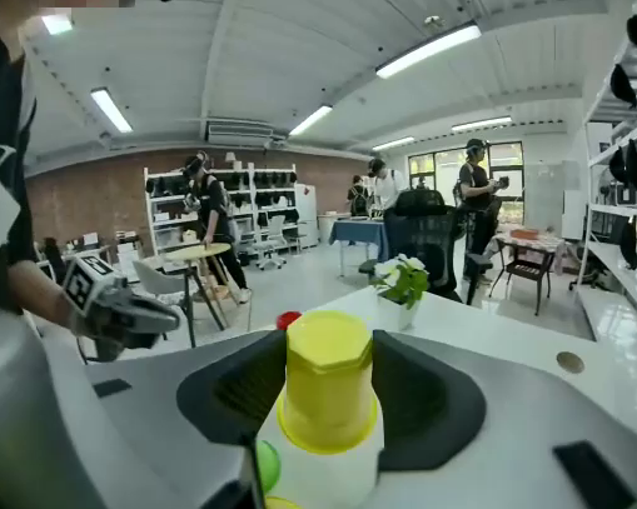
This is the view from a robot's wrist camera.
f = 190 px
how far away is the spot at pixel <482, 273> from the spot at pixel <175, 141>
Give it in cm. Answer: 582.8
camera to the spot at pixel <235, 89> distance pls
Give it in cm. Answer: 208.4
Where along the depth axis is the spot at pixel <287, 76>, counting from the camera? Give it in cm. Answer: 196.5
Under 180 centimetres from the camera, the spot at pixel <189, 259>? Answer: Yes
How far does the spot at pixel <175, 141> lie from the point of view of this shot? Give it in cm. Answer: 298.8
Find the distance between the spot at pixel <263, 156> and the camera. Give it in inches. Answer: 156.2
